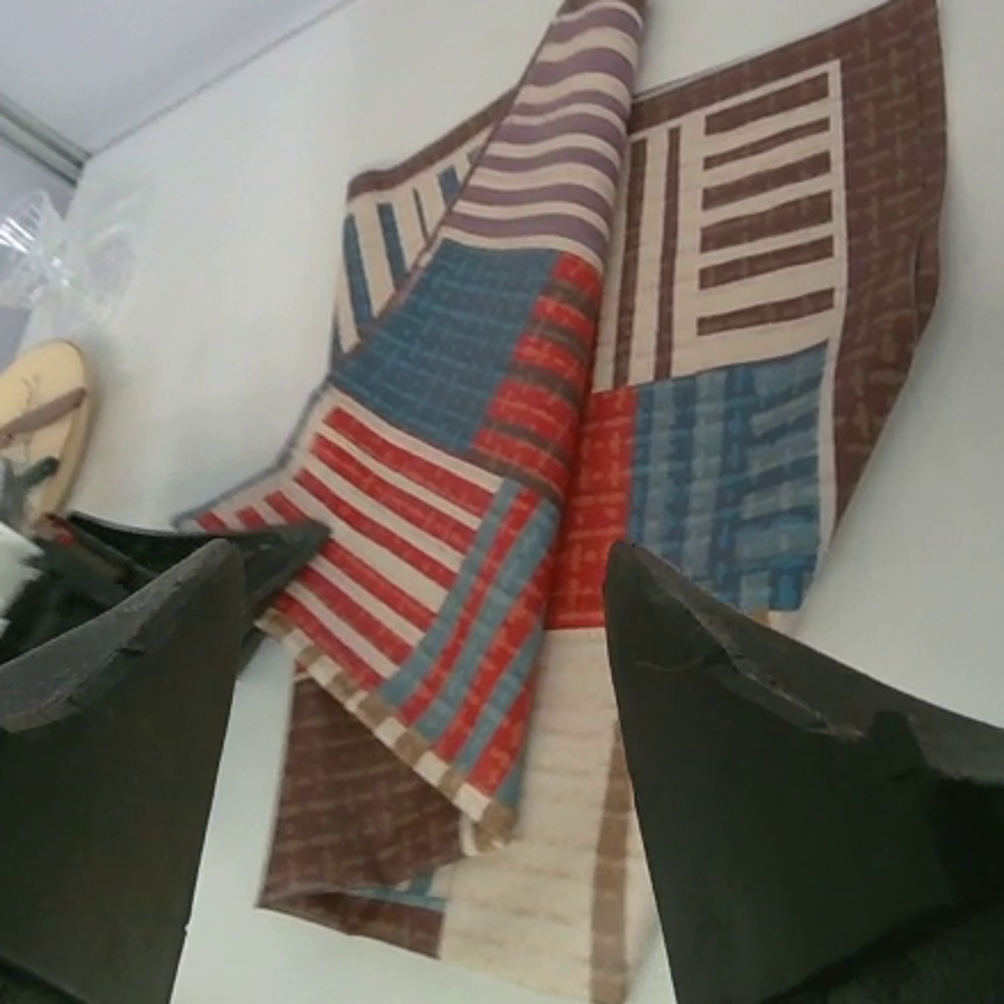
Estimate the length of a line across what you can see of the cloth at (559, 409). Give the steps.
True size ≈ 41.8 cm
Opposite edges: (327, 924), (712, 73)
Size in pixels = √((712 - 327)² + (924 - 73)²) = 934 px
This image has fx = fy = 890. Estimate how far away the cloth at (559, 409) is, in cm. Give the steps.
Depth = focal length × true size / size in pixels = 890 × 41.8 / 934 = 39.8 cm
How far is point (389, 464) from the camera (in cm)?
43.5
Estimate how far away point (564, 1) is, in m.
0.494
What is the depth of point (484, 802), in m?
0.323
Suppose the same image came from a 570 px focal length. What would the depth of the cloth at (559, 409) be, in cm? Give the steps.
Depth = focal length × true size / size in pixels = 570 × 41.8 / 934 = 25.5 cm
